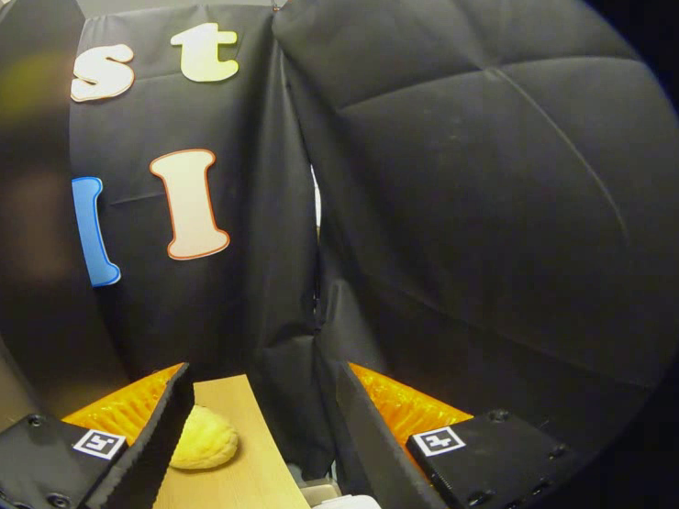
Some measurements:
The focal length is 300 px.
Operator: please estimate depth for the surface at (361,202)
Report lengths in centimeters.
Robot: ~56.5 centimeters.
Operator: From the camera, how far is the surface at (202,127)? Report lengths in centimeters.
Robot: ~60.2 centimeters.
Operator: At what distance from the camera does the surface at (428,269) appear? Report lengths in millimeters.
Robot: ~442 millimeters.
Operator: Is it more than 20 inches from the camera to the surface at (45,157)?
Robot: No.
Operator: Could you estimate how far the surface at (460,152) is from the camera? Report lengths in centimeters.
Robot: ~32.1 centimeters.
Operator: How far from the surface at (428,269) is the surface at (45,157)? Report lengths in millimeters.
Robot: ~605 millimeters.
